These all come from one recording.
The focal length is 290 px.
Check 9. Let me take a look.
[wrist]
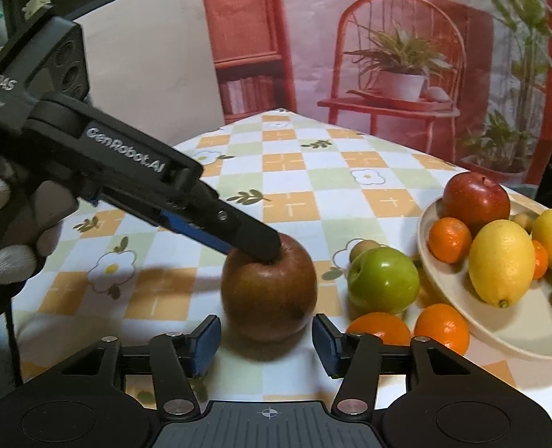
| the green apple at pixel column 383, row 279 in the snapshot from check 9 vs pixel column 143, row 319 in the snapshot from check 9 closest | The green apple at pixel column 383, row 279 in the snapshot from check 9. |
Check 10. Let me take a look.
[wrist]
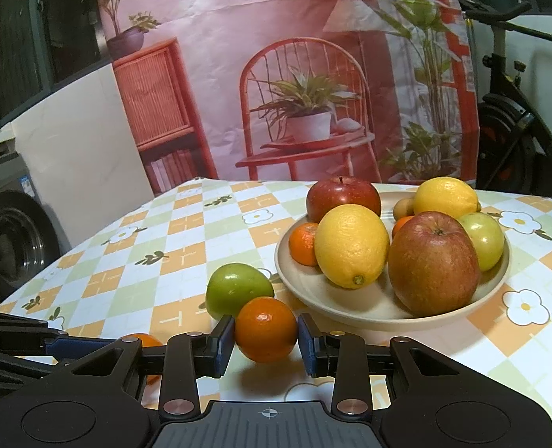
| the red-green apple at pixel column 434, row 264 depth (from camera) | 14.7 centimetres. |
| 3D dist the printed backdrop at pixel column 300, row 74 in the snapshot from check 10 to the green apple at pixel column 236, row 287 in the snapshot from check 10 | 80.7 centimetres. |
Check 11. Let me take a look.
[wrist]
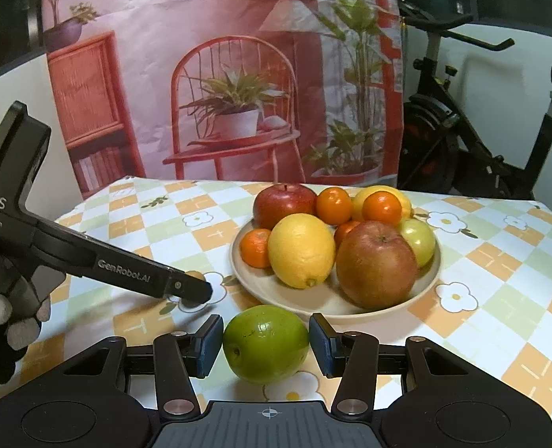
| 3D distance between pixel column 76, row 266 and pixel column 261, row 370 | 10.9 centimetres. |
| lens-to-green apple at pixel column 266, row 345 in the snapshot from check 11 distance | 12.3 centimetres. |
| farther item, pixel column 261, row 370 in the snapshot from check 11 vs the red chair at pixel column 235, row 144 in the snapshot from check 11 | The red chair at pixel column 235, row 144 in the snapshot from check 11. |
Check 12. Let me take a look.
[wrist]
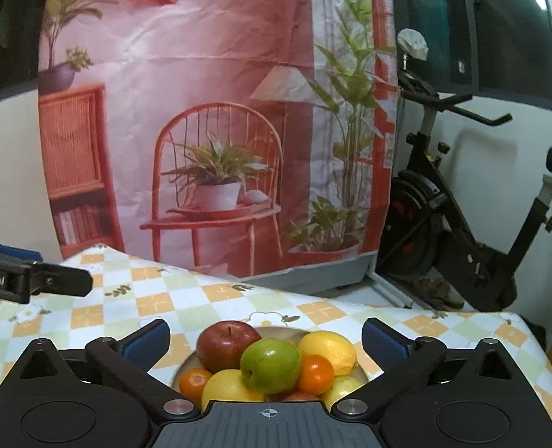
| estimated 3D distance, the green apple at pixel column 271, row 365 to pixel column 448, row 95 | 162.3 centimetres. |
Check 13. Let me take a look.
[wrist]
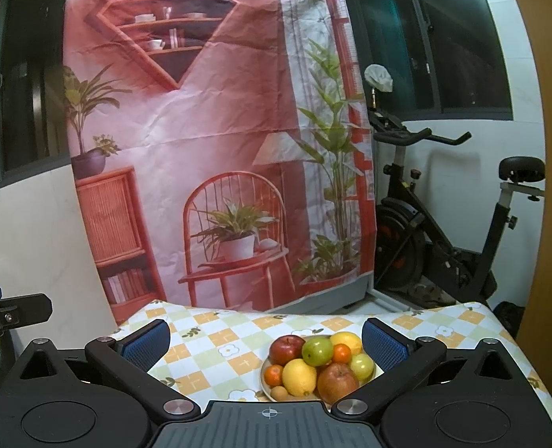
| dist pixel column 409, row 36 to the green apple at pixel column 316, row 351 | 188.9 centimetres. |
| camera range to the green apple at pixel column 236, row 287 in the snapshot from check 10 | 19.0 centimetres. |
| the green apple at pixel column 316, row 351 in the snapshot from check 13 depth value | 41.2 centimetres. |
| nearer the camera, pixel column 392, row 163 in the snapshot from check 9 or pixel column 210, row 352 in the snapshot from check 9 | Pixel column 210, row 352 in the snapshot from check 9. |
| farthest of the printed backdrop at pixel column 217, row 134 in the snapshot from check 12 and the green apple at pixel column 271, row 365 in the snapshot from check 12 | The printed backdrop. |
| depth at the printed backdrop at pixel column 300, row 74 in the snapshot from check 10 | 81.7 centimetres. |
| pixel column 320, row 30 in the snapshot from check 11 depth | 85.5 centimetres. |
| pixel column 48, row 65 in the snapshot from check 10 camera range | 96.7 centimetres. |
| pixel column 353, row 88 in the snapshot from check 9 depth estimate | 77.0 centimetres. |
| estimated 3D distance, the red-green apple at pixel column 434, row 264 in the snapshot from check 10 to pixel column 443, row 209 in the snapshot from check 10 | 9.1 centimetres. |
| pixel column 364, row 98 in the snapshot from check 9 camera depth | 78.5 centimetres. |
